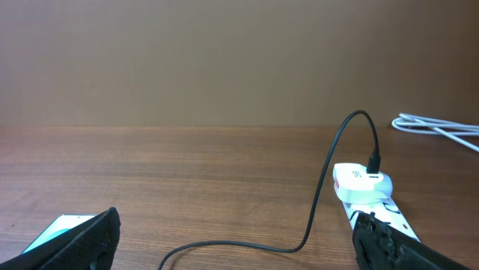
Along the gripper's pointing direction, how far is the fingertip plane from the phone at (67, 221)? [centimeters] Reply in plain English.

I'd say 19.0 cm.

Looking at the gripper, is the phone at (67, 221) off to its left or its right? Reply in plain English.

Left!

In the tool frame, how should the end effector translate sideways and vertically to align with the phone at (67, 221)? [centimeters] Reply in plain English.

It's 24.6 cm to the left and 18.7 cm down.

